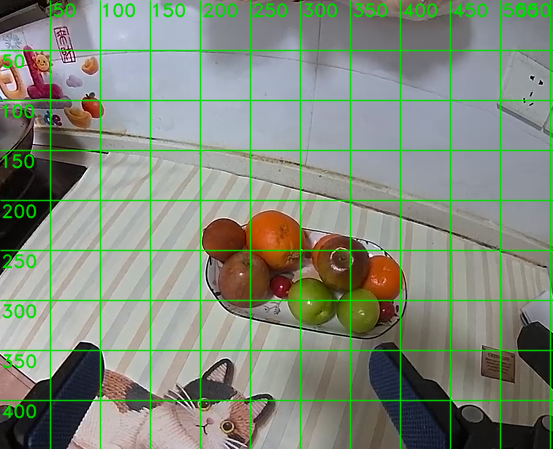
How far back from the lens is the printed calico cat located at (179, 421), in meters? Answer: It's 0.308 m away.
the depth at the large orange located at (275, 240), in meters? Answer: Roughly 0.398 m from the viewpoint.
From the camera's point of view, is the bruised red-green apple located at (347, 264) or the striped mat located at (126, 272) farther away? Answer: The striped mat is the more distant one.
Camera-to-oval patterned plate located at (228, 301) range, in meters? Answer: Its depth is about 0.388 m.
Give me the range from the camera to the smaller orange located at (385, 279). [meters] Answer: Approximately 0.393 m.
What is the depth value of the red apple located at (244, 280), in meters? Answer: Maybe 0.370 m.
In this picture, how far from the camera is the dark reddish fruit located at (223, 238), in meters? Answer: Close to 0.401 m.
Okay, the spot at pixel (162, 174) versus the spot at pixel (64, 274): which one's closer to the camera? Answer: I'd say the spot at pixel (64, 274).
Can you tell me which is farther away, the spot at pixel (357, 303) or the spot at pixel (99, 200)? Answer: I'd go with the spot at pixel (99, 200).
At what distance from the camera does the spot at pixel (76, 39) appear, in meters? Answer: About 0.441 m from the camera.
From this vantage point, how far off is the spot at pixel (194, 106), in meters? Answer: The camera is 0.516 m from the spot at pixel (194, 106).
